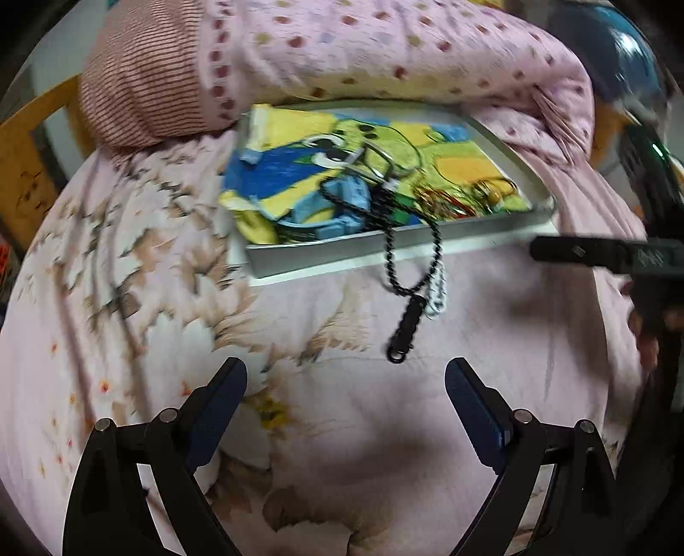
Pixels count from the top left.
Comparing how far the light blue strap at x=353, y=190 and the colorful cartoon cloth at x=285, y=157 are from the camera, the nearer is the light blue strap.
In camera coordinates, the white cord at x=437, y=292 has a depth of 19.2 cm.
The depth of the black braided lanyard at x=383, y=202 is 18.7 cm.
